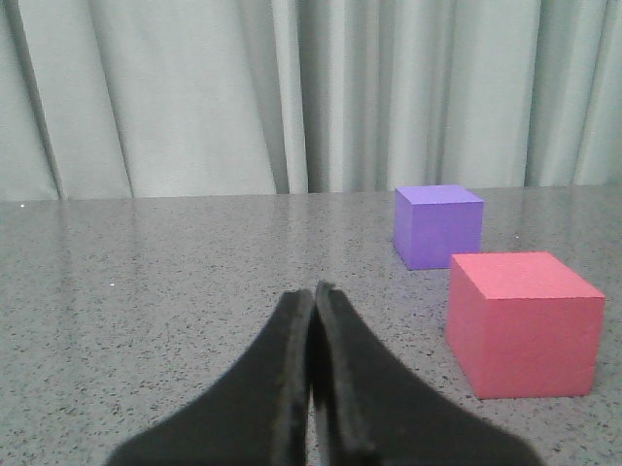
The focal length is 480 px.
(1) I need the width of the purple block.
Solution: 76 millimetres
(2) For this image, determine the depth of the purple block.
Solution: 398 millimetres
